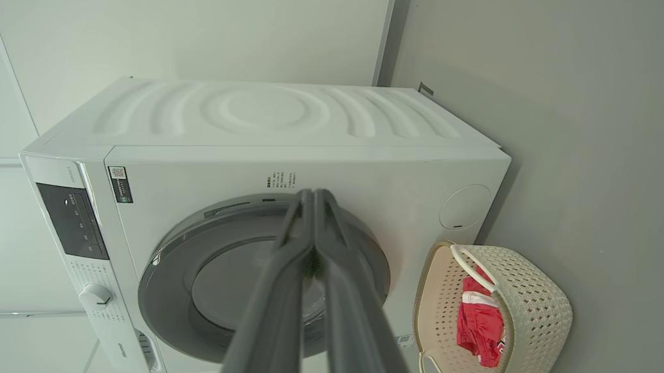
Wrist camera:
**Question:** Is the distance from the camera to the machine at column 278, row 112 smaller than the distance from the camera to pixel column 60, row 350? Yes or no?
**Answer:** yes

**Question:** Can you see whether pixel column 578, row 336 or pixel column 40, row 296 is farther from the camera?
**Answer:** pixel column 40, row 296

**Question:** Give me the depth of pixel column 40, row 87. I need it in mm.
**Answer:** 970 mm

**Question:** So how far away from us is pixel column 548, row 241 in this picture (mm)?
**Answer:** 514 mm

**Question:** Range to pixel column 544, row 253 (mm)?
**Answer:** 518 mm

